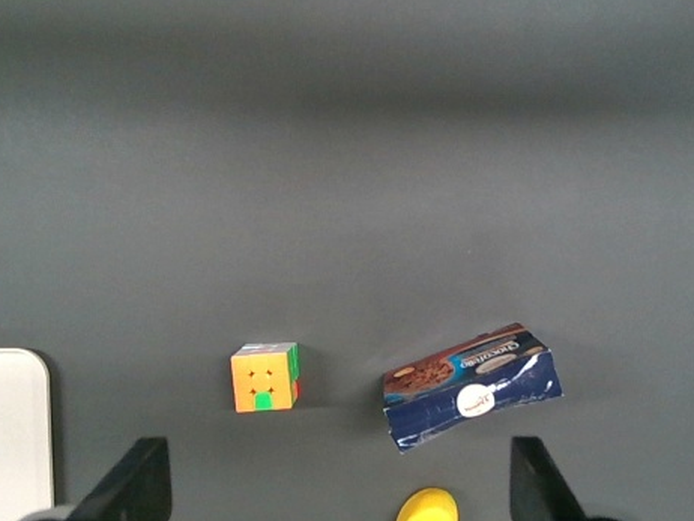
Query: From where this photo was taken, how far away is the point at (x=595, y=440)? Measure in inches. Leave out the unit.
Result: 25.2
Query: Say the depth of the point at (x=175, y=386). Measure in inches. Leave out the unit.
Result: 25.7
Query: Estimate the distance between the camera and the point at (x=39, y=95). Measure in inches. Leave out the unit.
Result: 24.8
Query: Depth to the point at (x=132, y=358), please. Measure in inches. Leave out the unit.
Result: 25.7
